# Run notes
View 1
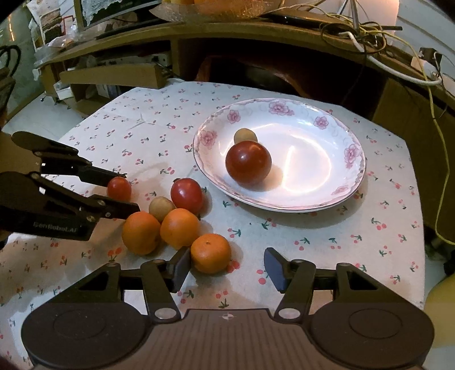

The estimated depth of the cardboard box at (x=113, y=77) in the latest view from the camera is 42.6 cm.
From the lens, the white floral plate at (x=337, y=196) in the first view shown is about 16.4 cm away.
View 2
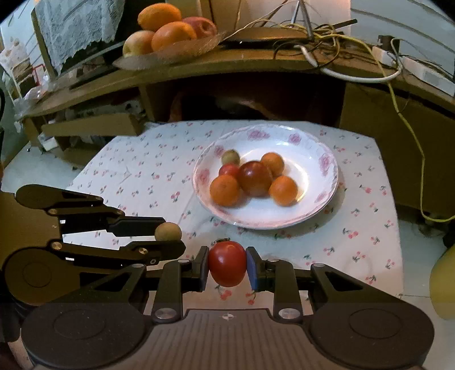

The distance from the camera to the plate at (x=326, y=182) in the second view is 23.2 cm.
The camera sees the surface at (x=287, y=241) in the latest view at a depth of 22.1 cm.
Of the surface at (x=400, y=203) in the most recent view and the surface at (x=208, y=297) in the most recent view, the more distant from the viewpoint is the surface at (x=400, y=203) in the most recent view.
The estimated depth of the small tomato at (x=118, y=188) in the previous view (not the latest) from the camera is 19.2 cm.
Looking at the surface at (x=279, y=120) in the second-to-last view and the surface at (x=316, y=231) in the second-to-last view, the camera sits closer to the surface at (x=316, y=231) in the second-to-last view.
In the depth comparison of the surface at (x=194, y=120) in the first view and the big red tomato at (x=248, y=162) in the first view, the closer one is the big red tomato at (x=248, y=162) in the first view.
